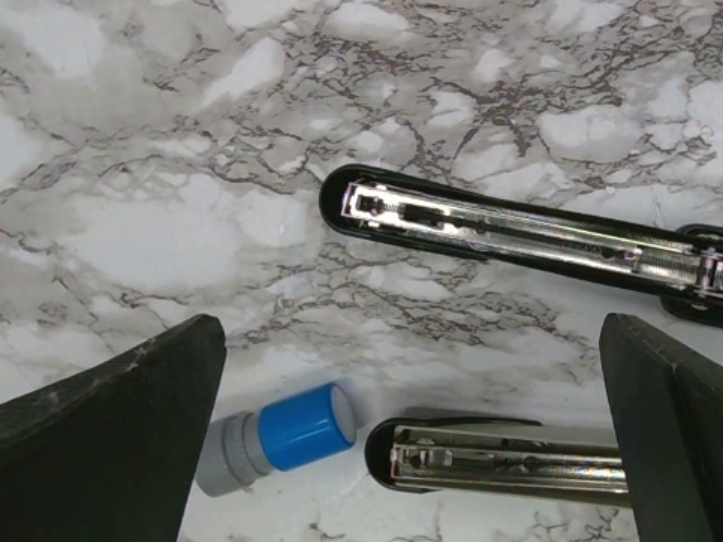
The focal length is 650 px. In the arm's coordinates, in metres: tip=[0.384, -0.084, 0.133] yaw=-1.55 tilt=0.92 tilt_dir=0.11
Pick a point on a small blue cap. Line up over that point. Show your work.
Small blue cap: pixel (306, 419)
Where the gripper would land: (459, 306)
Gap right in the picture ≈ -0.057 m
Gap up in the picture ≈ -0.042 m
Picture right, in the arm's axes = (cos(yaw), sin(yaw)) = (cos(-1.55), sin(-1.55)) = (0.021, -1.000)
Picture up, in the arm's axes = (-sin(yaw), cos(yaw)) = (1.000, 0.021)
Move = gap right × picture right + gap up × picture up = -0.057 × (0.021, -1.000) + (-0.042) × (1.000, 0.021) = (-0.043, 0.056) m
New position = tip + move = (0.384, -0.084) + (-0.043, 0.056) = (0.341, -0.028) m
Distance to move = √((-0.043)² + 0.056²) = 0.071 m
Lined up before the move (within 0.02 m)? 0.071 ≥ 0.02, so no
